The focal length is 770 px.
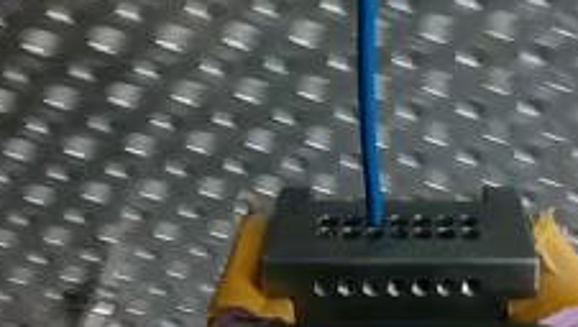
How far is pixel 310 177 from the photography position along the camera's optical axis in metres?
0.270

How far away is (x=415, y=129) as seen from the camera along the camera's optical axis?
25.3 cm

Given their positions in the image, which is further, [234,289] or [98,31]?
[98,31]

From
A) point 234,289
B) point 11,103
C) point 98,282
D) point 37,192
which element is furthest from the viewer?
point 98,282

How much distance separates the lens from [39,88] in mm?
254

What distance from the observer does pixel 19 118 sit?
263 millimetres

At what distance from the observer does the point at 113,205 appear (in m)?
0.284

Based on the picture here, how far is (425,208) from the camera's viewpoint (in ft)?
0.410

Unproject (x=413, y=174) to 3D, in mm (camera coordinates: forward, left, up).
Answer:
(266, -43, -4)

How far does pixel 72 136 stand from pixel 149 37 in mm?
49

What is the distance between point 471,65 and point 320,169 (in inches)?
2.55

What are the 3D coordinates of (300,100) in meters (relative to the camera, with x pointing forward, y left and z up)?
(0.249, -0.004, 0.020)

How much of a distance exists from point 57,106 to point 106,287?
0.085 meters

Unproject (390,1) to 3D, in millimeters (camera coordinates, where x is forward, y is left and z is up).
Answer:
(224, -30, 48)

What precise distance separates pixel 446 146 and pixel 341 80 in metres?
0.044

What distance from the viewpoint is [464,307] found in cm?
11.5

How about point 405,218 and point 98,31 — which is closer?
point 405,218

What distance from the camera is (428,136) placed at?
10.02 inches

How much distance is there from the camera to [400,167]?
26.4 cm

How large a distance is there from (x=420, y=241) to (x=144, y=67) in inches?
5.92

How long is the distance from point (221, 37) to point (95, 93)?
4.6 cm

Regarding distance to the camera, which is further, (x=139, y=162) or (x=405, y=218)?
(x=139, y=162)

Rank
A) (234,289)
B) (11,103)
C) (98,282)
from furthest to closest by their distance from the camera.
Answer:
(98,282)
(11,103)
(234,289)
